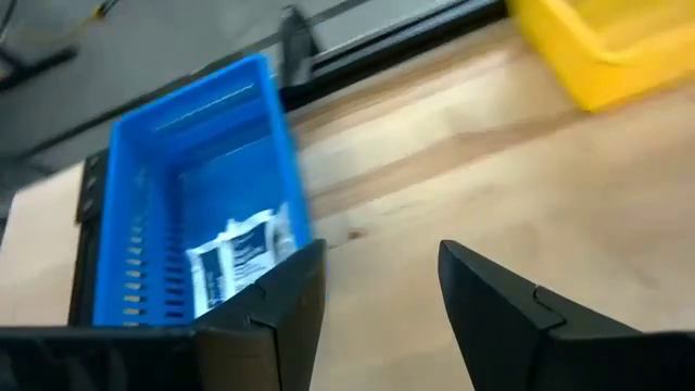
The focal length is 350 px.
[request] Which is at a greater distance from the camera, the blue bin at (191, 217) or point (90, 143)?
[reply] point (90, 143)
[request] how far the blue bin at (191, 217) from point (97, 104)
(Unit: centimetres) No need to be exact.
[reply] 201 centimetres
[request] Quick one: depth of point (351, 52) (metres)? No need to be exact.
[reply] 0.25 metres
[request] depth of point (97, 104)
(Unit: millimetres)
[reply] 1777 millimetres
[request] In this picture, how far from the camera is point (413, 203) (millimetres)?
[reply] 198 millimetres
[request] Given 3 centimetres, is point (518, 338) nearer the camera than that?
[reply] nope
